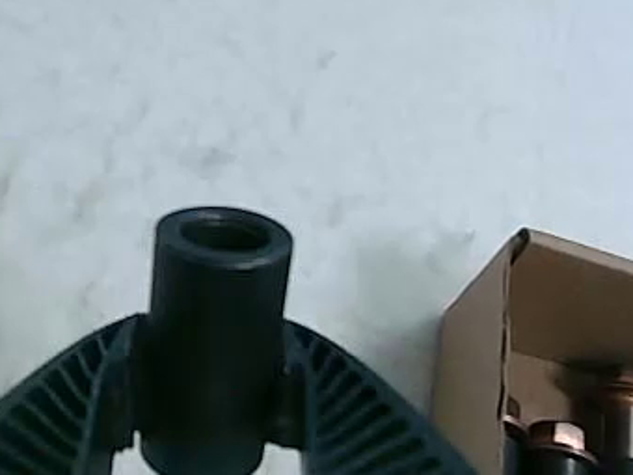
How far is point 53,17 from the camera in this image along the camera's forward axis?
11.15 inches

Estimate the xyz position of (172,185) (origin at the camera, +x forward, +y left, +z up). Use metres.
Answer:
(0.259, 0.045, 0.016)

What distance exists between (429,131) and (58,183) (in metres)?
0.130

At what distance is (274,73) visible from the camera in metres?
0.296

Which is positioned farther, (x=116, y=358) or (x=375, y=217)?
(x=375, y=217)

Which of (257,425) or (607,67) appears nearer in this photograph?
(257,425)

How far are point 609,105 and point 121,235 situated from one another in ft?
0.650

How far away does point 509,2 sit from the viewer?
0.352m

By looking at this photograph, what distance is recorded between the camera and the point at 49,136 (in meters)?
0.256

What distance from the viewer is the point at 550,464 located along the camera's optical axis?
22.3cm

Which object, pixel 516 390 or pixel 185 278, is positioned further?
pixel 516 390

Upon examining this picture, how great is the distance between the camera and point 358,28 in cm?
32.0

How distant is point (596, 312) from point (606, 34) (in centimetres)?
16.5

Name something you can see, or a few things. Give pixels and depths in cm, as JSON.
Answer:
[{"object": "sleeve", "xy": [222, 300], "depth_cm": 11.2}]

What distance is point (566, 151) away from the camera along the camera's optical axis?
1.029 ft

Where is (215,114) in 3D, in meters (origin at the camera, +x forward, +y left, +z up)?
(0.279, 0.034, 0.041)

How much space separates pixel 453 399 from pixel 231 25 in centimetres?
15.8

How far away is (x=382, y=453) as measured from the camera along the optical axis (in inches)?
3.98
